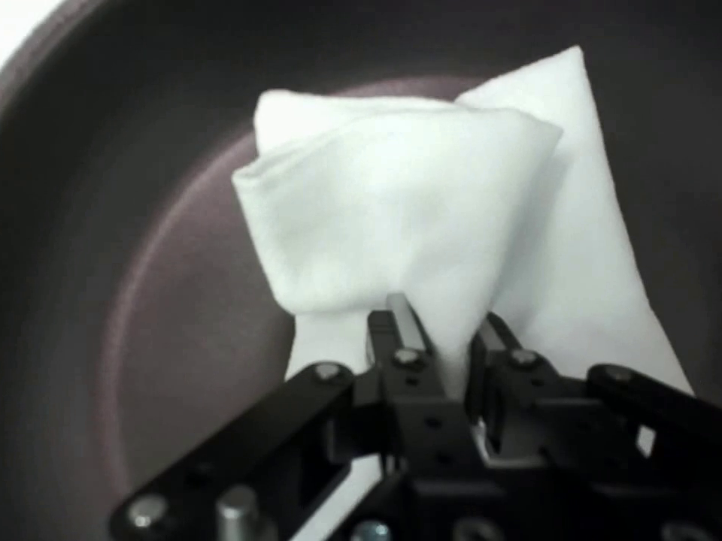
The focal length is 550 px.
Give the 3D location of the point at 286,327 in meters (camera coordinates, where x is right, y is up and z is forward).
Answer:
(-0.027, -0.020, 0.194)

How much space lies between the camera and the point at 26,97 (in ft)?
0.497

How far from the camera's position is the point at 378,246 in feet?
0.513

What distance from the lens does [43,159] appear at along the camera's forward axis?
0.542ft

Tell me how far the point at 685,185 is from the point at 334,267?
0.386 ft

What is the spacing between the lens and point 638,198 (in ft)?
0.628

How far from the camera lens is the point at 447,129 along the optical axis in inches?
5.79

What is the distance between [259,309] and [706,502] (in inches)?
5.33

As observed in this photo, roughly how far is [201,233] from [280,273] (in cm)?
4.6

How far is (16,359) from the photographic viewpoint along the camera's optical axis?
0.592 ft

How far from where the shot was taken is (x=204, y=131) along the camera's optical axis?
18.7 centimetres

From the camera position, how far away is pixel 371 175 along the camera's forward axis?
5.99 inches

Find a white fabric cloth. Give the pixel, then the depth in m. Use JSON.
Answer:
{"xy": [401, 195], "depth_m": 0.151}

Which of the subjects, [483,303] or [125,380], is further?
[125,380]

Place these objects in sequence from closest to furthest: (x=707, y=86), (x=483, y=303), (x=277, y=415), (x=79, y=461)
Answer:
(x=277, y=415), (x=483, y=303), (x=707, y=86), (x=79, y=461)

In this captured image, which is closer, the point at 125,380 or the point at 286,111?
the point at 286,111

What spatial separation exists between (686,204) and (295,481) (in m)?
0.156

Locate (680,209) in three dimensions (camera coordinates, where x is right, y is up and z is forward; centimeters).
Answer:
(10.4, 2.0, 18.8)
